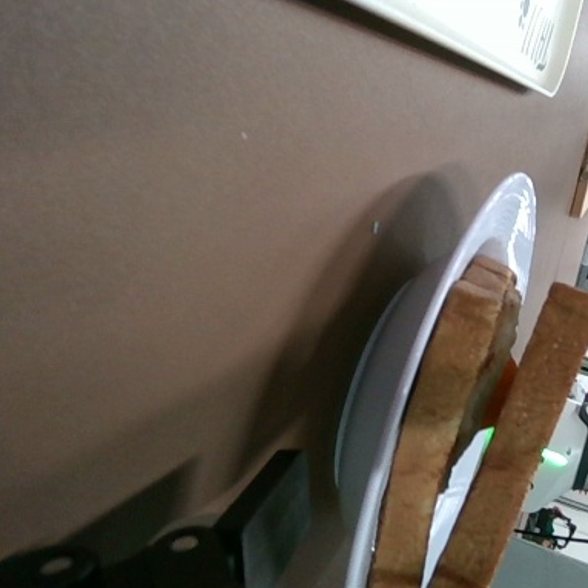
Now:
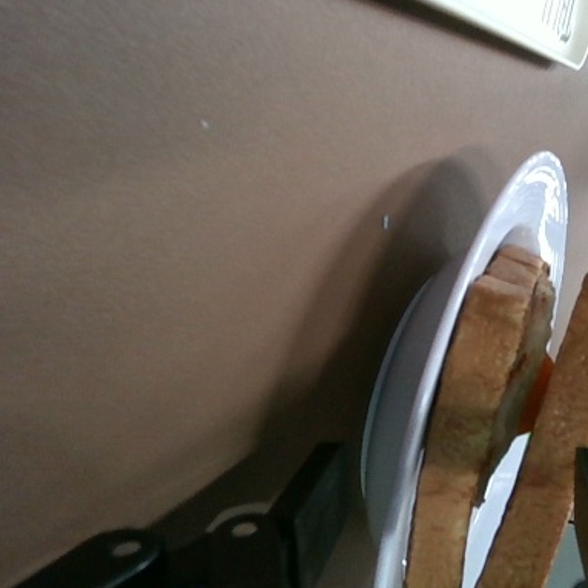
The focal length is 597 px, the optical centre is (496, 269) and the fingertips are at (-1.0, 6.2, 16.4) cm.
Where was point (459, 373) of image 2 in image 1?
[436, 365]
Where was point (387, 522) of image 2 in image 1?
[364, 501]
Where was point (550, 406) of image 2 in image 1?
[514, 398]
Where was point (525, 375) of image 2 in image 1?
[492, 372]
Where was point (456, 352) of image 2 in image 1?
[435, 346]
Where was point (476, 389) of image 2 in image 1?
[451, 379]
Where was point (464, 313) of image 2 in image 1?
[444, 312]
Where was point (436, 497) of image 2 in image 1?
[408, 476]
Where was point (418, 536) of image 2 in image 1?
[389, 512]
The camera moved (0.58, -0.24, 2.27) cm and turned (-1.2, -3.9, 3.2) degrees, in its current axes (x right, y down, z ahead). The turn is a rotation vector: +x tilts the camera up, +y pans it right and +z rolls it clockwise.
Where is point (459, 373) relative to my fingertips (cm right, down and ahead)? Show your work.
Same point in image 1: (436, 365)
Lens distortion: small
With the camera's turn undone = (436, 365) rotated by (1.2, 3.9, -3.2) degrees = (482, 354)
Parallax in x = 482 − 459 = 23 px
Pixels from centre = 482 − 496 = -14 px
Depth = (focal length × move right − pixels from centre × move ahead) / parallax = (597 × 0.58 − (-14) × 2.27) / 23 = (346.26 − (-31.78)) / 23 = 378.04 / 23 = 16.4 cm
Right of the camera = (x − centre x) × depth / focal length = (459 − 496) × 16.4 / 597 = -1.0 cm
Down from the camera = (y − centre y) × depth / focal length = (373 − 269) × 16.4 / 597 = 2.9 cm
From the fingertips = (right, down, depth) − fingertips = (-1.0, 2.9, 16.4) − (-1.0, 6.2, 16.4) = (0.0, -3.3, 0.0) cm
Would closing now pinch that exact spot? no
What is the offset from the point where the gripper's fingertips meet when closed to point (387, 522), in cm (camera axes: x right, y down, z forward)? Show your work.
Same point in image 1: (364, 501)
Lens distortion: small
With the camera's turn undone = (364, 501) rotated by (1.2, 3.9, -3.2) degrees = (419, 490)
Parallax in x = 419 − 387 = 32 px
Pixels from centre = 419 − 496 = -77 px
Depth = (focal length × move right − pixels from centre × move ahead) / parallax = (597 × 0.58 − (-77) × 2.27) / 32 = (346.26 − (-174.79)) / 32 = 521.05 / 32 = 16.3 cm
Right of the camera = (x − centre x) × depth / focal length = (387 − 496) × 16.3 / 597 = -3.0 cm
Down from the camera = (y − centre y) × depth / focal length = (522 − 269) × 16.3 / 597 = 6.9 cm
From the fingertips = (right, down, depth) − fingertips = (-3.0, 6.9, 16.3) − (-1.0, 6.2, 16.4) = (-2.0, 0.7, -0.1) cm
Would closing now pinch that exact spot? yes
